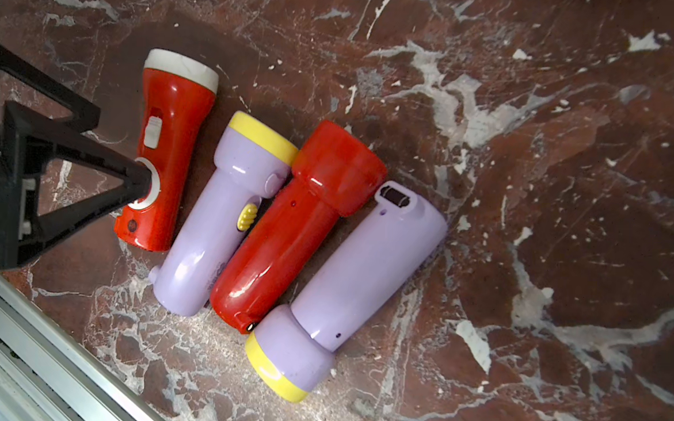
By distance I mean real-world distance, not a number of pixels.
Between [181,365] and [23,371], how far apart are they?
0.159m

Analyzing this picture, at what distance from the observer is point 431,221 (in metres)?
0.207

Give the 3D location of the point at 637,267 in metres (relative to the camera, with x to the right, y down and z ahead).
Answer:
(0.139, 0.028, 0.226)

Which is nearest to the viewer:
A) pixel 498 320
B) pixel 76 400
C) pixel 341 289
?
pixel 341 289

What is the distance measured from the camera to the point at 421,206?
0.673ft

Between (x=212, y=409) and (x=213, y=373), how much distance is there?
23 millimetres

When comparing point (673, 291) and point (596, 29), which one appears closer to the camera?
point (673, 291)

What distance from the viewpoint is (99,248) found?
0.270 metres

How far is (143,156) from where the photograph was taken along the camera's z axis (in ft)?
0.769

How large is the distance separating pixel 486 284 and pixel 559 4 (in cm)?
14.0

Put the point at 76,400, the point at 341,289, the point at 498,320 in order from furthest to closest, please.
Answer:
1. the point at 76,400
2. the point at 498,320
3. the point at 341,289

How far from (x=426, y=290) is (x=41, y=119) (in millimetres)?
208

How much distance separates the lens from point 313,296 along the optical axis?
0.210 meters

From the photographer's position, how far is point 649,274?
0.225 meters

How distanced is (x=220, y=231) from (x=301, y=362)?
0.084 metres

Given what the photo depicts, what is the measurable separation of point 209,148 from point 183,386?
0.159 meters

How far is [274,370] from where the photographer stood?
0.196m

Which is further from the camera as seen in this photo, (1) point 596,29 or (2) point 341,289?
(1) point 596,29

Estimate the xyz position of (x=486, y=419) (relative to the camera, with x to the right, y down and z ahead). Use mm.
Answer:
(77, 105, 223)

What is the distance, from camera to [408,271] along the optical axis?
8.32 inches

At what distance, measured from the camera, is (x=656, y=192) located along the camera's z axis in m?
0.229

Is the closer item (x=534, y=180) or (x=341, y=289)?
(x=341, y=289)

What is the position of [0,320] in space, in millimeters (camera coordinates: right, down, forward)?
(-292, 88, 275)
